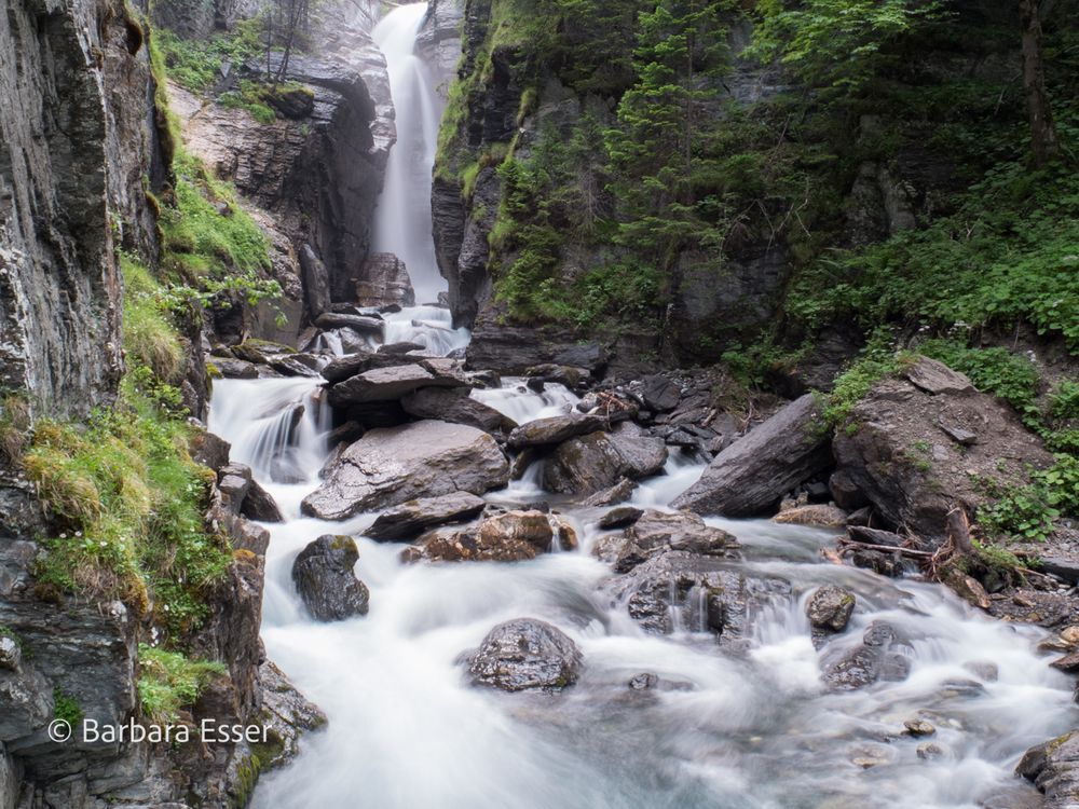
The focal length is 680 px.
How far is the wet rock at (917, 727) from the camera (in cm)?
526.2
